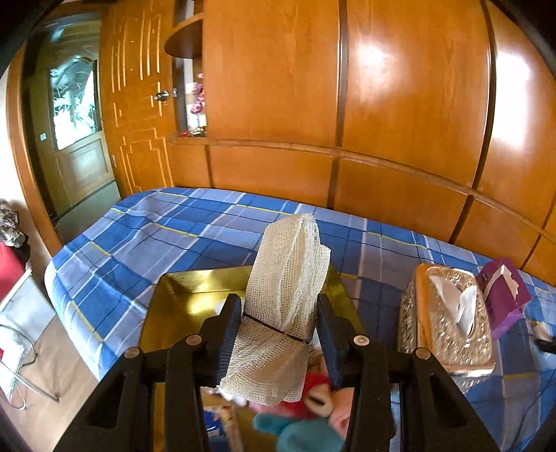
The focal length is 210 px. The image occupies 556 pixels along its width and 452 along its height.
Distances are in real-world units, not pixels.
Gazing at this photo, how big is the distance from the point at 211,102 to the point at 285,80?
0.746 feet

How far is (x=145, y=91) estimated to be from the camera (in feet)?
2.885

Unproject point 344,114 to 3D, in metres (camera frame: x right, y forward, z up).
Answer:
(0.155, 0.406, 0.292)

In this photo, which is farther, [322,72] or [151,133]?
[151,133]

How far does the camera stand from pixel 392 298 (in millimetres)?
316

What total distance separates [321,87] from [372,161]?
214 millimetres

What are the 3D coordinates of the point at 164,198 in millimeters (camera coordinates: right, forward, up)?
(-364, 622, 145)

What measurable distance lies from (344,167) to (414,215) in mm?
224

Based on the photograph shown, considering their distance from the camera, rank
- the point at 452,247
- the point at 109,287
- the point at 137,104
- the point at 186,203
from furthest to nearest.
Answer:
1. the point at 137,104
2. the point at 186,203
3. the point at 452,247
4. the point at 109,287

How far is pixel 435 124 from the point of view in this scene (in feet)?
1.061

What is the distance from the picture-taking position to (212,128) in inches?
21.51

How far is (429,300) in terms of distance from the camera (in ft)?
0.653

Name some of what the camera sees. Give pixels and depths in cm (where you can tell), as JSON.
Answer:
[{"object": "shiny gold tray", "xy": [187, 296], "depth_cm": 32.8}, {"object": "glittery tissue box", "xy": [448, 316], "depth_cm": 17.0}, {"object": "purple carton", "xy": [503, 296]}, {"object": "rolled white gauze bandage", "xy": [285, 296], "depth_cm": 11.1}]

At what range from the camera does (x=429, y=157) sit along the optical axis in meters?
0.375

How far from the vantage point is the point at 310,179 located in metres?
0.537

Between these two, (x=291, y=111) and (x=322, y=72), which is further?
(x=291, y=111)

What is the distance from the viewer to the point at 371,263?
1.260ft

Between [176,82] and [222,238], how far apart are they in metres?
1.074
